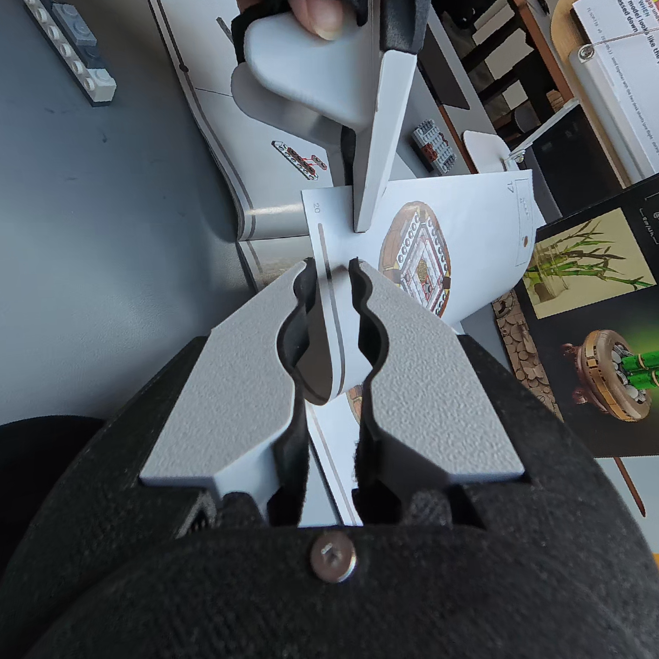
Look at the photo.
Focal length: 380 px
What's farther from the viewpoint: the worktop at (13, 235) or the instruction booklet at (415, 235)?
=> That would be the instruction booklet.
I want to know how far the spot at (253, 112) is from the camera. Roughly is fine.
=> That's 14 cm.
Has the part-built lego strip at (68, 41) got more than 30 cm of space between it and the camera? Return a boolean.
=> False
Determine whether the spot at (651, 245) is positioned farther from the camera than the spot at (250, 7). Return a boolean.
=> True
